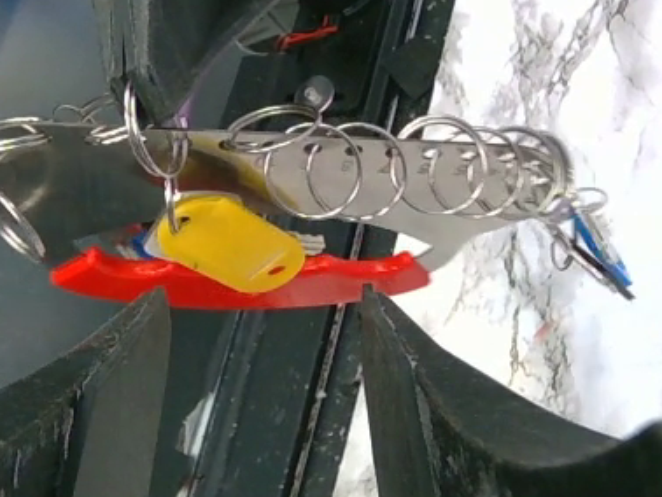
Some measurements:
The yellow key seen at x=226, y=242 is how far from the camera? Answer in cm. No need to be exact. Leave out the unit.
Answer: 15
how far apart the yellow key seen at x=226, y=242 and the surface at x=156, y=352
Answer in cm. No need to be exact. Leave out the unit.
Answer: 3
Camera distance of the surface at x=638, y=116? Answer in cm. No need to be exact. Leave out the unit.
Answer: 36
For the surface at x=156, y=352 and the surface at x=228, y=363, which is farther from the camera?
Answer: surface at x=228, y=363
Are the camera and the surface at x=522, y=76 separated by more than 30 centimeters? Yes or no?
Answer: Yes.
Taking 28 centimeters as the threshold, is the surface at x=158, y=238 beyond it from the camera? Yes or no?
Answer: No.
